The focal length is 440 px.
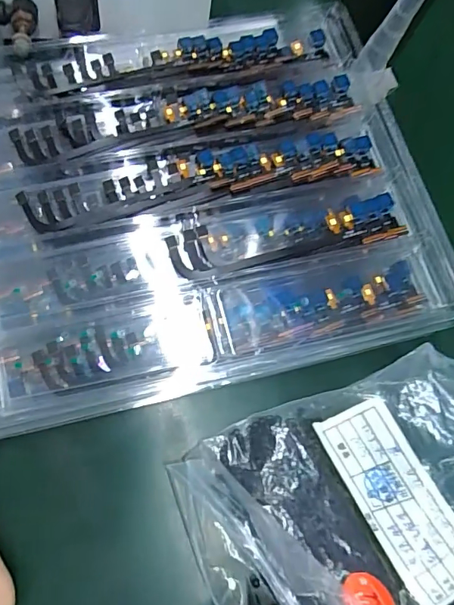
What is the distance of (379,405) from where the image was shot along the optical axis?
22.6 cm

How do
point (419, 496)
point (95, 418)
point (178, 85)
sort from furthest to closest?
point (178, 85) > point (95, 418) > point (419, 496)

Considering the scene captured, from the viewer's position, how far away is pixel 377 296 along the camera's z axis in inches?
10.34

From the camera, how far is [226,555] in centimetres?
23.5

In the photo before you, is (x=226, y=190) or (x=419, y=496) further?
(x=226, y=190)

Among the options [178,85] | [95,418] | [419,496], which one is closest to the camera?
[419,496]

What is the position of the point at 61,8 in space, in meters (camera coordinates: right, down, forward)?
(-0.119, -0.210, 0.298)

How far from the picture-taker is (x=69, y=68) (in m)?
0.26

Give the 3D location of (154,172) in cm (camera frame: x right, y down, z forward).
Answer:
(-4.4, -7.7, 25.4)

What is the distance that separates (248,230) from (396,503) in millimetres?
156

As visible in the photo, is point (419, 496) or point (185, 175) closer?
point (419, 496)

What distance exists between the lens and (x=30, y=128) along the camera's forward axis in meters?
0.24

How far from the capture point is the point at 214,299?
0.24 m

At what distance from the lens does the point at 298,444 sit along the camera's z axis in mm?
240

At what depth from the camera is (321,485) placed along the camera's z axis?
0.24m

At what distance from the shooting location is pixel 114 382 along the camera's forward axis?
240 millimetres

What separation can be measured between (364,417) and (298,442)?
0.04 m

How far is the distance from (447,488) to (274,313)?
11.2 cm

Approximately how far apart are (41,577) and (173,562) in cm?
6.9

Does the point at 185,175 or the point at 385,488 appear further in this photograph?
the point at 185,175

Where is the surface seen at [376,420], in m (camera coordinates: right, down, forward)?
(0.069, 0.057, 0.226)
